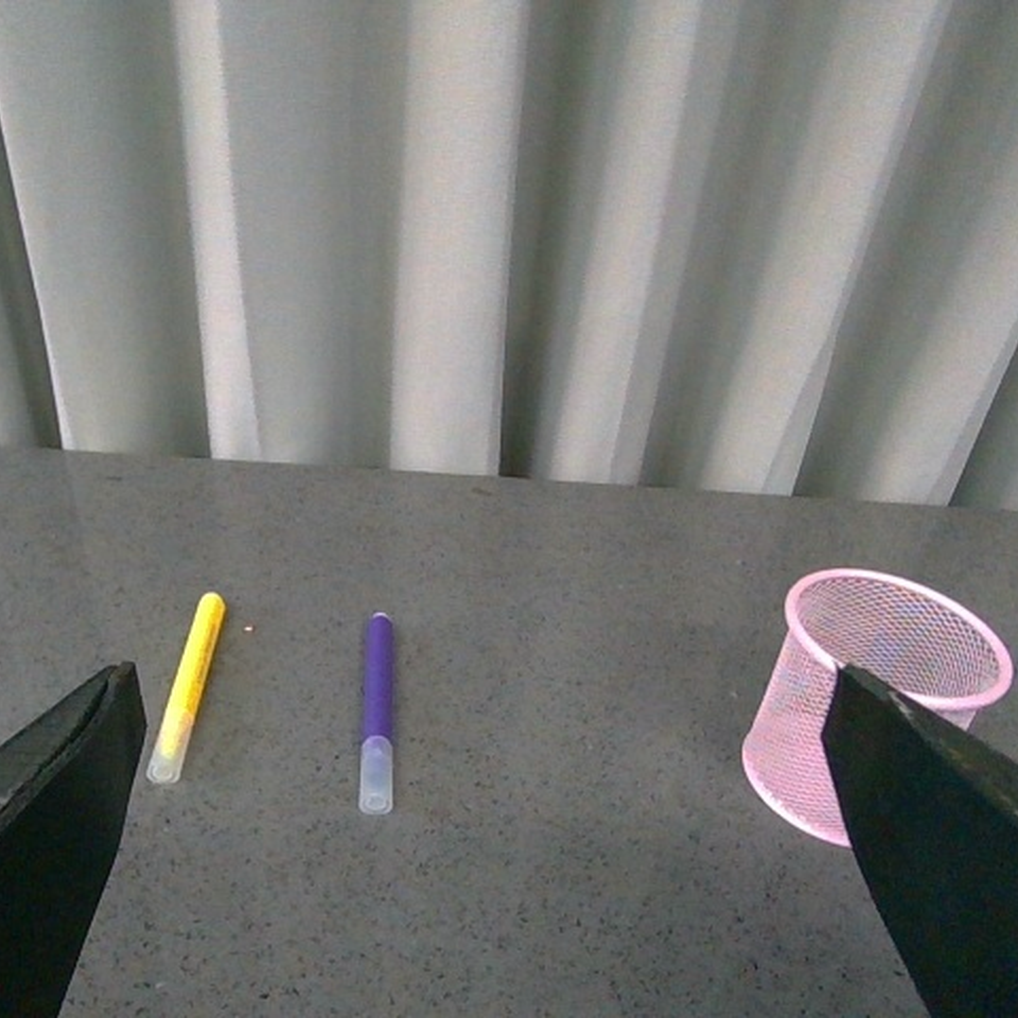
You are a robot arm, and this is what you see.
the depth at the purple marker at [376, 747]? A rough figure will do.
411 mm
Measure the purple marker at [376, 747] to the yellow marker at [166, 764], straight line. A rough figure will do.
101 mm
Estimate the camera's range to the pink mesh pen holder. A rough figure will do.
390 mm
